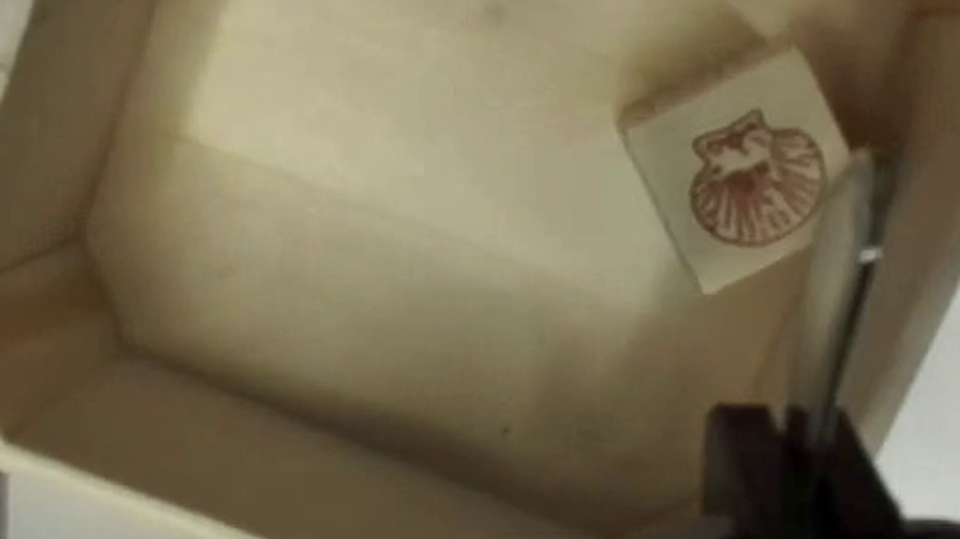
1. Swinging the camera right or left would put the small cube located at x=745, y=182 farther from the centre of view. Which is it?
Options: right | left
left
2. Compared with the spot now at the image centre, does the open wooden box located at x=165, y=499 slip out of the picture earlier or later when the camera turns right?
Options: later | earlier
earlier
